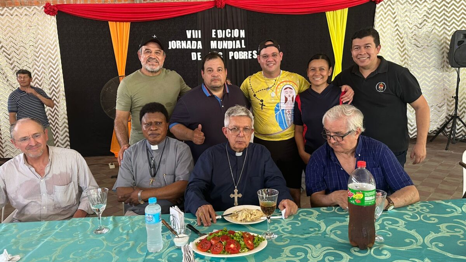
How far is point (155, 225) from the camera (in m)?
1.539
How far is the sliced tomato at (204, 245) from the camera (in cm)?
147.2
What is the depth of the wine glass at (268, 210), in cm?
163.1
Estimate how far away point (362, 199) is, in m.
1.474
